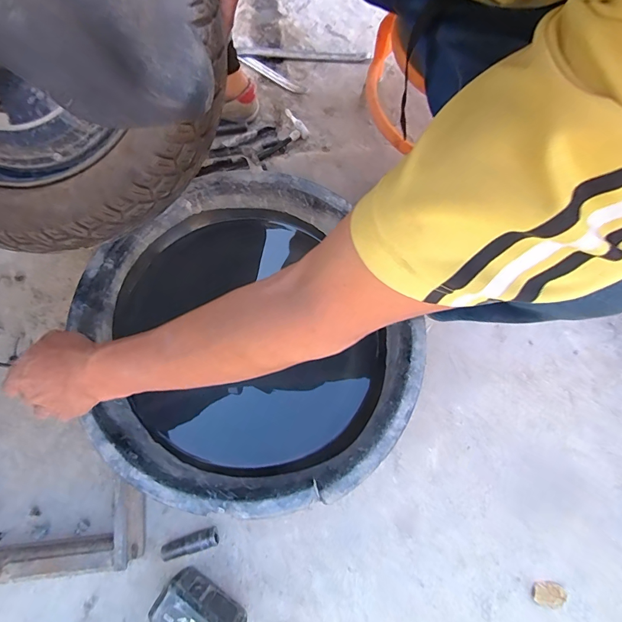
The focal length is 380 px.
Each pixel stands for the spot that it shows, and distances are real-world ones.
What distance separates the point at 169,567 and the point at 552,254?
63.4 centimetres

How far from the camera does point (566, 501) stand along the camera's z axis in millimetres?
569

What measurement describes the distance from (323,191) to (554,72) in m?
0.412

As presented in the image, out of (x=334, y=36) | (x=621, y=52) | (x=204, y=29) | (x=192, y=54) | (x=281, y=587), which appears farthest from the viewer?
(x=334, y=36)

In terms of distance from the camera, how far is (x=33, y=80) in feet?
0.619

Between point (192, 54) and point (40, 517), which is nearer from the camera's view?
point (192, 54)

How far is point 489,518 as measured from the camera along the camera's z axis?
0.566 meters

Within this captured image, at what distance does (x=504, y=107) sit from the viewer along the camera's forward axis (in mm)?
153

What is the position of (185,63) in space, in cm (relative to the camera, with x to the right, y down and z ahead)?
(-7.9, -15.5, 23.8)

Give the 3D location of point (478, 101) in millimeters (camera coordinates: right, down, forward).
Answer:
(73, -91, 165)

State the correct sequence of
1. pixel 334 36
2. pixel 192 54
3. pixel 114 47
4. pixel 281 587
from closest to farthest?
1. pixel 114 47
2. pixel 192 54
3. pixel 281 587
4. pixel 334 36

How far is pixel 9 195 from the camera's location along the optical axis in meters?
0.366

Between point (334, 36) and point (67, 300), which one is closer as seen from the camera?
point (67, 300)

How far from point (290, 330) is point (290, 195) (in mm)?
349

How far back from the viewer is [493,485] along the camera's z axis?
578 mm

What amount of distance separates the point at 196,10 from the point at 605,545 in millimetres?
841

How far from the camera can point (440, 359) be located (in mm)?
624

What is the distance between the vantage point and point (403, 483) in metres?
0.574

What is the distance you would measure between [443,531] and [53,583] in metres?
0.571

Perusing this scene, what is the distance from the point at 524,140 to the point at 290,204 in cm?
44.4

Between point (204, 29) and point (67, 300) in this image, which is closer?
point (204, 29)

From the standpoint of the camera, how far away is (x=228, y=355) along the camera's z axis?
27.6 cm

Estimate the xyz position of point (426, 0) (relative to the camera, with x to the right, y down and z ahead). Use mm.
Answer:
(119, -319, 391)
